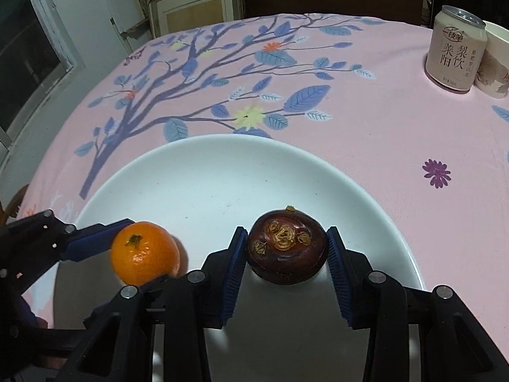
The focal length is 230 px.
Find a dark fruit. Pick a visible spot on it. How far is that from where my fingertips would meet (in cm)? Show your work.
Where the fingertips would meet: pixel (289, 238), depth ≈ 12.9 cm
Dark fruit: pixel (286, 247), depth ≈ 11.0 cm
Ahead = object depth - fingertip depth = 11.0 - 12.9 = -1.9 cm
Right of the fingertips ≈ -0.2 cm
Down from the fingertips ≈ -0.1 cm
Distance = sqrt(ahead^2 + right^2 + down^2) = sqrt((-1.9)^2 + (-0.2)^2 + (-0.1)^2) = 1.9 cm
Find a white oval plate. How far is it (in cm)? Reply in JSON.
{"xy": [286, 349], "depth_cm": 10.4}
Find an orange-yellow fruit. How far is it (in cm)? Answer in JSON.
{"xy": [143, 251], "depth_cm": 10.6}
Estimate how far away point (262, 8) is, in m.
0.916
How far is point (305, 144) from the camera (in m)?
0.188
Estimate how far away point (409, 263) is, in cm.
9.5
